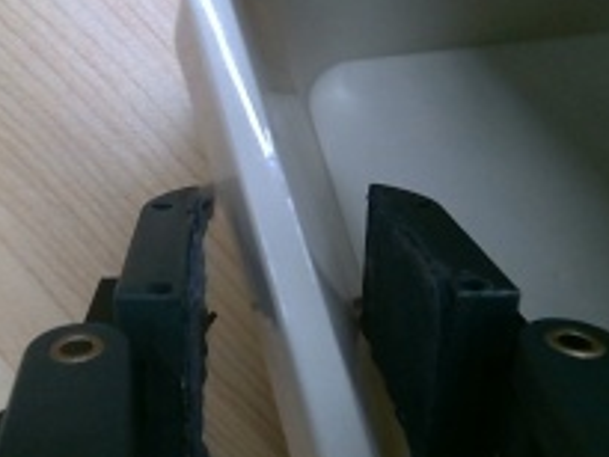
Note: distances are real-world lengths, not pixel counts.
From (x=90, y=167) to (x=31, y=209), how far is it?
0.016 m

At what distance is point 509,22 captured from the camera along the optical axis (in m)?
0.172

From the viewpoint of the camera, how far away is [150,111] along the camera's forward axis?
0.152 metres

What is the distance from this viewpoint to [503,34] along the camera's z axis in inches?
6.89

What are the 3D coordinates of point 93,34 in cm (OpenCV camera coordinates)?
(-5.2, -4.8, 15.3)

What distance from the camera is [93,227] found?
5.54 inches

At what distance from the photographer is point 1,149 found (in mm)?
139

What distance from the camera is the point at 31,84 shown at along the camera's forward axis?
14.5 cm

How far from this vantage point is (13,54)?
14.5 cm

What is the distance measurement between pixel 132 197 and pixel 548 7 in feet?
0.382

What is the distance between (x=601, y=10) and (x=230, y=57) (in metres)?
0.141

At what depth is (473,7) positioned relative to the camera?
0.162 metres

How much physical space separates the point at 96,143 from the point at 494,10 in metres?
0.104

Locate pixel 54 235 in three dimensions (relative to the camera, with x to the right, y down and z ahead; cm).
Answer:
(-5.5, 0.2, 13.8)

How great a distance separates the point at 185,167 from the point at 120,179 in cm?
1.6

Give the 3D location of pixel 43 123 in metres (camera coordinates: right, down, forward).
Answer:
(-0.061, -0.024, 0.143)

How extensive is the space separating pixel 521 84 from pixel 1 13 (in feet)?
0.442

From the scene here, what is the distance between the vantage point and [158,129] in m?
0.152
